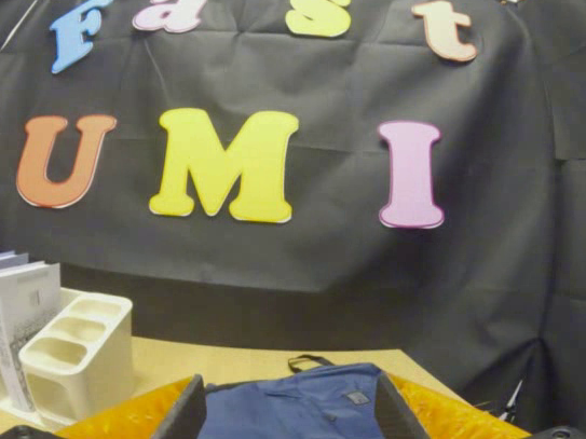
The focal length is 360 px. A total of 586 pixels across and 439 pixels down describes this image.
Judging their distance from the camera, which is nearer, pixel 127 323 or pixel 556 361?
pixel 127 323

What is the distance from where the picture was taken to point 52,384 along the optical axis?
0.283 meters

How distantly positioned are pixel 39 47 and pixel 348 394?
141.1cm

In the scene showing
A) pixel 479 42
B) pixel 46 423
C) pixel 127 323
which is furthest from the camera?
pixel 479 42

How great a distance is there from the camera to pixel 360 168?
32.14 inches

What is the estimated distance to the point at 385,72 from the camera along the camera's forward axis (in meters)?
0.843

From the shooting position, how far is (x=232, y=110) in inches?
32.41

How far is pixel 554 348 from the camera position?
672 mm

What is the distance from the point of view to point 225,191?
0.813 m

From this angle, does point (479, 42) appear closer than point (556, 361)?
No

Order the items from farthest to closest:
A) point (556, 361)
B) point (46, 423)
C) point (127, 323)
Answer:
1. point (556, 361)
2. point (127, 323)
3. point (46, 423)

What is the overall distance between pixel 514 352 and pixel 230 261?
2.682 ft

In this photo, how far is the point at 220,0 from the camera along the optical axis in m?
0.846

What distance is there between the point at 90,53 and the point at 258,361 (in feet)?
3.590

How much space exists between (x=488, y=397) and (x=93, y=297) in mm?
1027

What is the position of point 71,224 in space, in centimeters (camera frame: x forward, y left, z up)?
(77.1, 58.0, -1.2)

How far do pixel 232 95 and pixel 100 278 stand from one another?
63.1cm

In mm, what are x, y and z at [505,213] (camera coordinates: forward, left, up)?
(800, -570, 23)

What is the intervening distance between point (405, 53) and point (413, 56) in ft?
0.089

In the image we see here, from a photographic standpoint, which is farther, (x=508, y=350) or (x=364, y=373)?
(x=508, y=350)

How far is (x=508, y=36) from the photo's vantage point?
32.19 inches

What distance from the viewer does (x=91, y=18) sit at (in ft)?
2.654

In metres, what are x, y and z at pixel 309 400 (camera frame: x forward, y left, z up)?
(0.448, -0.024, -0.306)
